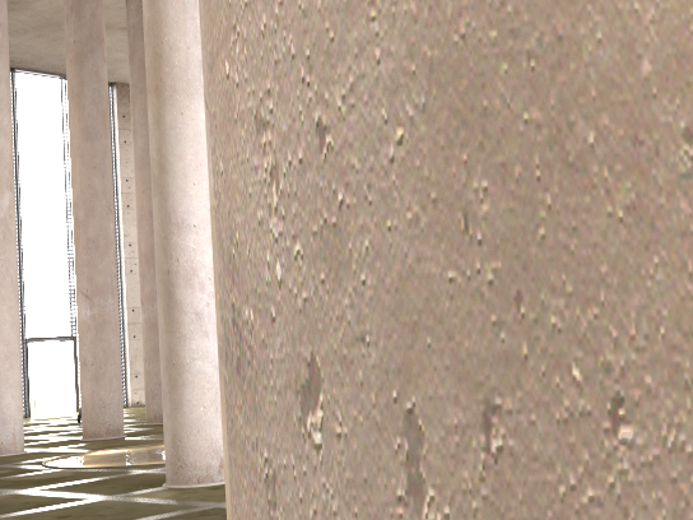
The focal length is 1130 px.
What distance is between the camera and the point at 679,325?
1012 millimetres

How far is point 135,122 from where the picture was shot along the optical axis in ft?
86.2

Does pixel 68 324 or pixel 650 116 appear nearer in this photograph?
pixel 650 116

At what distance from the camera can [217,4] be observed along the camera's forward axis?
1280 millimetres

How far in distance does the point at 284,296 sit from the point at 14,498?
12.7 m

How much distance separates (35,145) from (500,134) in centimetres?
3516

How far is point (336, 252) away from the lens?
110 cm

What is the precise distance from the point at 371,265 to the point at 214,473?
1223cm

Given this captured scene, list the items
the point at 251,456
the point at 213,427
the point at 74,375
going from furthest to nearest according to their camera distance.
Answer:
the point at 74,375, the point at 213,427, the point at 251,456

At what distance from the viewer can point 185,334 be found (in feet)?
42.8

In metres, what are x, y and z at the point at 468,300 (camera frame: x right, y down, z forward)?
(0.11, 0.04, 1.03)

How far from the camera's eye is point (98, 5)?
74.7ft

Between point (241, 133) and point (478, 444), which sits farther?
point (241, 133)

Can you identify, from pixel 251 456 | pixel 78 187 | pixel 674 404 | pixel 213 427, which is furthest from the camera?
pixel 78 187

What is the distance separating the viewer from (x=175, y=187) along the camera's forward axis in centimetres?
1317

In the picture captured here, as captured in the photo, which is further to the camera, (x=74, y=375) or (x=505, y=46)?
(x=74, y=375)

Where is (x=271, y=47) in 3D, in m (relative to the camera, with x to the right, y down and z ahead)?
(-0.08, -0.22, 1.17)

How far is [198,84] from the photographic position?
13.3 meters

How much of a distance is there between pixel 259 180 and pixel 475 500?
1.32 ft

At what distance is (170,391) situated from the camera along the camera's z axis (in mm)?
13087

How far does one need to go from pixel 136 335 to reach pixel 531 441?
36.4 m

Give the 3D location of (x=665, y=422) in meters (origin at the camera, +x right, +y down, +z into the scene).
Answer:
(0.29, 0.15, 1.00)

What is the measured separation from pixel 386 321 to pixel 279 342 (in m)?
0.14
